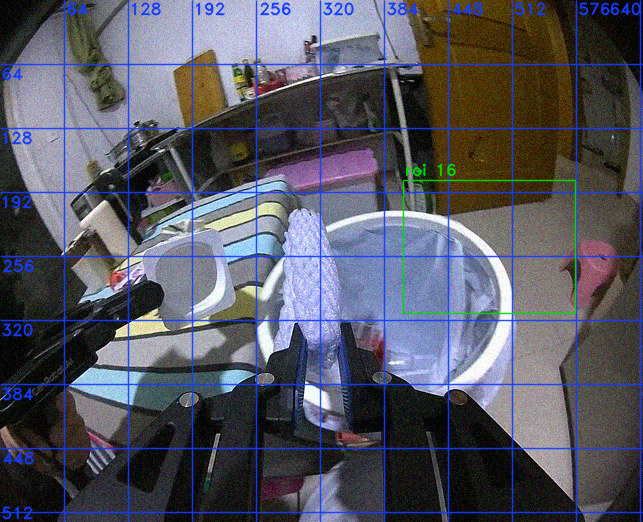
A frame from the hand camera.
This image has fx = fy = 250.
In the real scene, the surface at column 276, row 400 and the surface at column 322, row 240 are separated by 10.9 centimeters, point to point.
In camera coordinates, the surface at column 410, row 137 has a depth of 101.0 centimeters.
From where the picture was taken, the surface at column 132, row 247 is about 50.2 centimeters away.
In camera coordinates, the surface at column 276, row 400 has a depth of 7.2 centimeters.
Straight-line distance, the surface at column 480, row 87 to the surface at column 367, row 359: 115.3 centimeters.
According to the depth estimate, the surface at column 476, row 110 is 71.4 centimeters from the camera.
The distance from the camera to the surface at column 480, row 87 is 63.9 centimeters.
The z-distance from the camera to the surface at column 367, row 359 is 9.1 centimeters.
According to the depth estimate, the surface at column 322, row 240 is 16.1 centimeters from the camera.
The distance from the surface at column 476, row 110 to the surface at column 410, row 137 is 36.8 centimeters.
